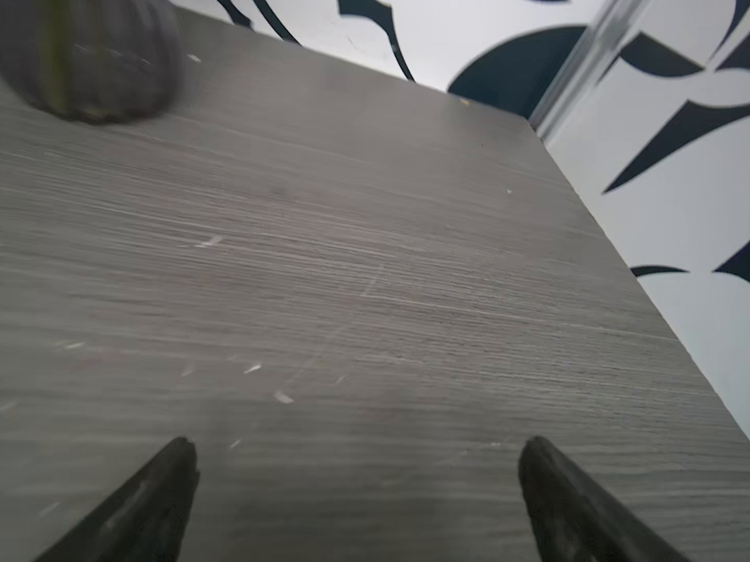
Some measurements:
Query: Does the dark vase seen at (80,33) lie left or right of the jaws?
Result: Left.
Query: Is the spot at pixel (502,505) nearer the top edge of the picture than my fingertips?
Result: No.
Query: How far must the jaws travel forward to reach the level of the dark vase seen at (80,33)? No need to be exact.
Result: 0.16 m.
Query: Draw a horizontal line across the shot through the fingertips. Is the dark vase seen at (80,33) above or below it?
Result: Above.
